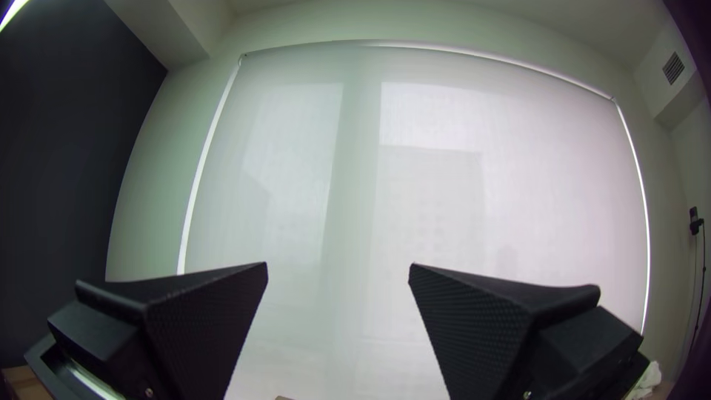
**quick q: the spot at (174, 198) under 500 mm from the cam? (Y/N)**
N

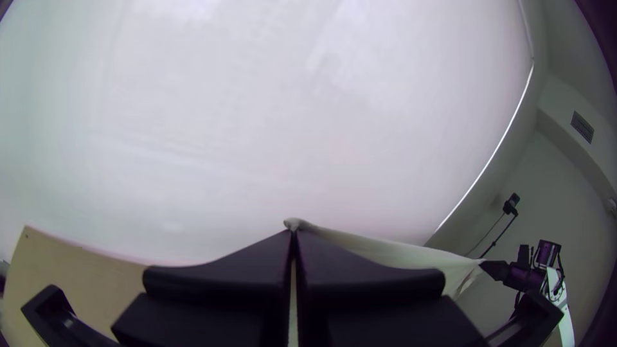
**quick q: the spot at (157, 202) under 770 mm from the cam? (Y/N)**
Y

